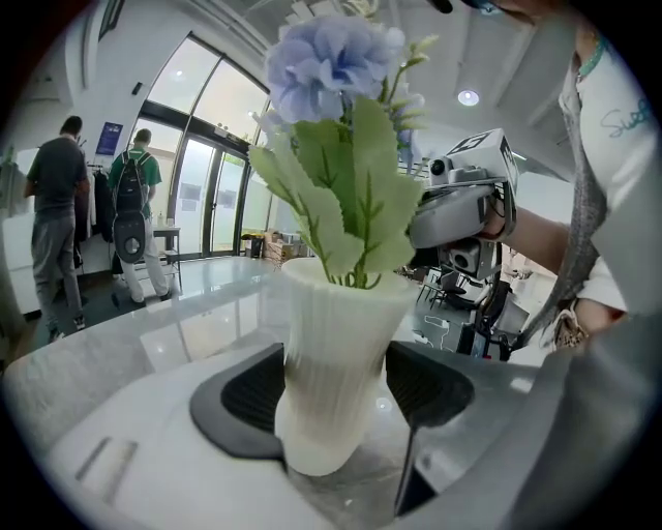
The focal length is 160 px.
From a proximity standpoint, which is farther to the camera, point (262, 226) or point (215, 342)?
point (262, 226)

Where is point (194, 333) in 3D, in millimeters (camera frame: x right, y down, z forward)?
(-308, 151, 267)

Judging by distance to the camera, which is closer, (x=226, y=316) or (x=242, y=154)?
(x=226, y=316)

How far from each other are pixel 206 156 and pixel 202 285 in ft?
8.089

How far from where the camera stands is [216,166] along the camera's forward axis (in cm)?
240.0

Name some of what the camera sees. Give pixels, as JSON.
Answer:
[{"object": "ribbed white vase", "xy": [334, 361]}]

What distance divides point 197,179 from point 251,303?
3.346 m

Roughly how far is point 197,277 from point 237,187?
222.5cm

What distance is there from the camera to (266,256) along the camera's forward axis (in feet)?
12.437

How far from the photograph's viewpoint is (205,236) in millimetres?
2666

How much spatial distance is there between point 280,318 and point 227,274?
251.1 centimetres

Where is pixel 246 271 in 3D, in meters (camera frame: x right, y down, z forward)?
(-1.590, 0.097, 2.692)

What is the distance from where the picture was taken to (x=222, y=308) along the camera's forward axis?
38.3 centimetres

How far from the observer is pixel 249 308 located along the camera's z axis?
42.3 cm

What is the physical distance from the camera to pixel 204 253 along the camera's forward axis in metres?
2.723

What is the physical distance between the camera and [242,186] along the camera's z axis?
10.165 feet

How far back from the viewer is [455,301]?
8.931 ft

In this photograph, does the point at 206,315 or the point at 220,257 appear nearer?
the point at 206,315
